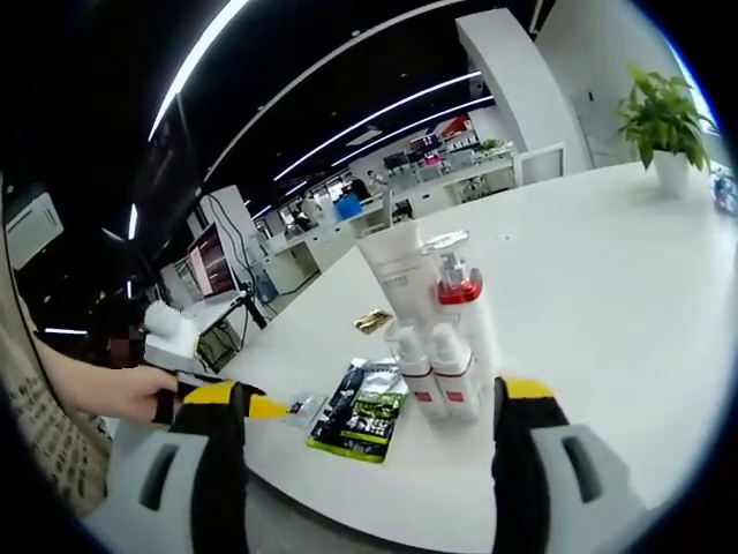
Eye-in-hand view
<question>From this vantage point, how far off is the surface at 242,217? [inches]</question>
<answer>164.2 in</answer>
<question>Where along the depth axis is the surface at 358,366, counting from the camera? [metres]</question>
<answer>0.358 m</answer>
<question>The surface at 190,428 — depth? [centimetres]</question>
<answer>5.6 cm</answer>
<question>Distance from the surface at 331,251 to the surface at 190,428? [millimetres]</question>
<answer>3059 mm</answer>
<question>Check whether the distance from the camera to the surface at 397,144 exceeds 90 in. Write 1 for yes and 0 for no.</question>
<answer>1</answer>
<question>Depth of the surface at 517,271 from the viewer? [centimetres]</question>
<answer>38.0 cm</answer>
